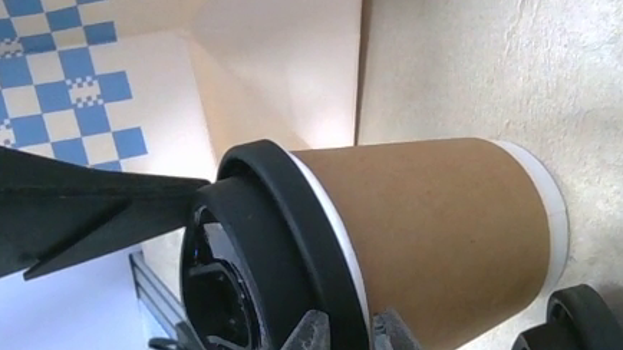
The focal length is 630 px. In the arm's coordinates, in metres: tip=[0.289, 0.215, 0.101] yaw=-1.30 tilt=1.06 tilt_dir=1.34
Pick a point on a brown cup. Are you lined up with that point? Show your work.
Brown cup: pixel (447, 211)
Where the gripper would land if lowered vertically: (606, 231)
Offset right in the image ≈ -0.015 m
Offset up in the image ≈ 0.013 m
Image right, in the arm's axes = (cos(yaw), sin(yaw)) = (cos(-1.30), sin(-1.30)) = (0.267, -0.964)
Image up, in the arm's axes = (-sin(yaw), cos(yaw)) = (0.964, 0.267)
Move = offset right × image right + offset up × image up = -0.015 × (0.267, -0.964) + 0.013 × (0.964, 0.267) = (0.009, 0.018) m
Target = tip + move = (0.289, 0.215) + (0.009, 0.018) = (0.298, 0.233) m
Length of the move = √(0.009² + 0.018²) = 0.02012 m
Lined up (within 0.02 m)? 0.02012 ≥ 0.02, so no
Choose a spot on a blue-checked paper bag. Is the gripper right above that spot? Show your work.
Blue-checked paper bag: pixel (116, 35)
Where the gripper would land if lowered vertically: (606, 231)
Offset right in the image ≈ -0.168 m
Offset up in the image ≈ 0.048 m
Image right, in the arm's axes = (cos(yaw), sin(yaw)) = (cos(-1.30), sin(-1.30)) = (0.267, -0.964)
Image up, in the arm's axes = (-sin(yaw), cos(yaw)) = (0.964, 0.267)
Move = offset right × image right + offset up × image up = -0.168 × (0.267, -0.964) + 0.048 × (0.964, 0.267) = (0.001, 0.175) m
Target = tip + move = (0.289, 0.215) + (0.001, 0.175) = (0.290, 0.390) m
Length of the move = √(0.001² + 0.175²) = 0.175 m
Lined up (within 0.02 m)? 0.175 ≥ 0.02, so no
